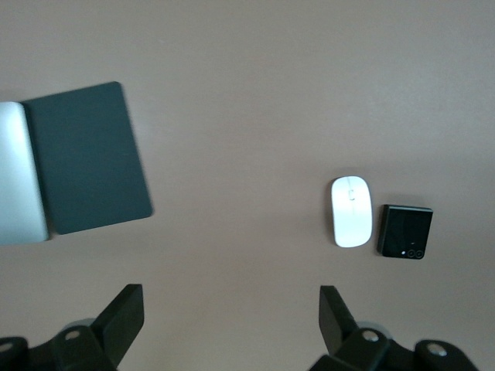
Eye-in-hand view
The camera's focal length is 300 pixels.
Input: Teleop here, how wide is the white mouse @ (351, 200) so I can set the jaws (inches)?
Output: 2.4 in
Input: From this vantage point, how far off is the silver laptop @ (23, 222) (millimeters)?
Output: 452 mm
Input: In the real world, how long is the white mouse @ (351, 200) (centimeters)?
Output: 11.1 cm
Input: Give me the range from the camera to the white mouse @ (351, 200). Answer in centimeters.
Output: 45.2 cm
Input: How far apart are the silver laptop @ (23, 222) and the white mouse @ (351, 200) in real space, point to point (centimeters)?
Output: 49.9 cm
